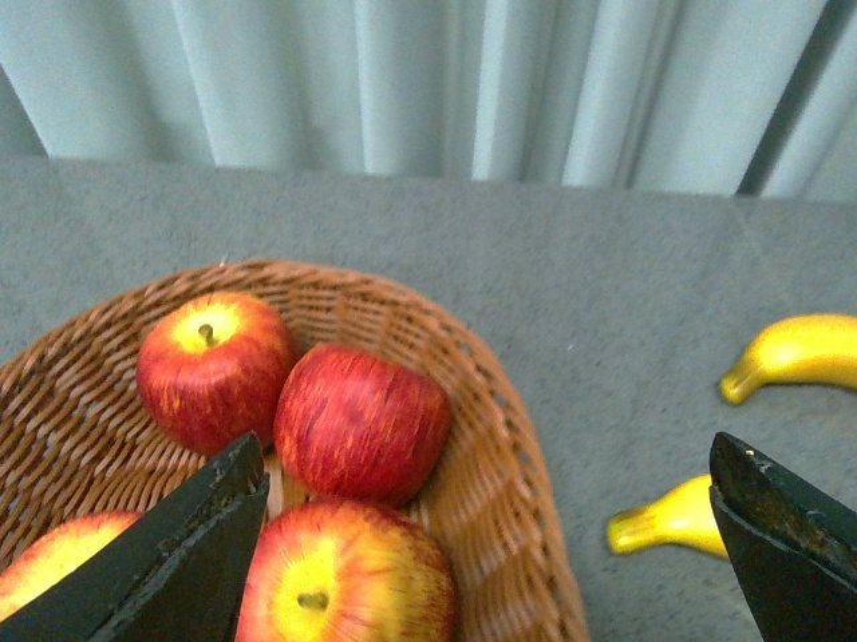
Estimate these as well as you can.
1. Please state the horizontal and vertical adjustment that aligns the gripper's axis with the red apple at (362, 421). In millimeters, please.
left: 33 millimeters, down: 56 millimeters
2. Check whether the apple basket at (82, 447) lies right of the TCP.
no
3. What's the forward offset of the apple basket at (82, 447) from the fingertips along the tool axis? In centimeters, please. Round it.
11 centimeters
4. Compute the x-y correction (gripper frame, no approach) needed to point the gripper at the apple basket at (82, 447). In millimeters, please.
left: 170 millimeters, down: 101 millimeters
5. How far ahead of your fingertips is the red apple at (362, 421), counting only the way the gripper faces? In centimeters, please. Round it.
7 centimeters
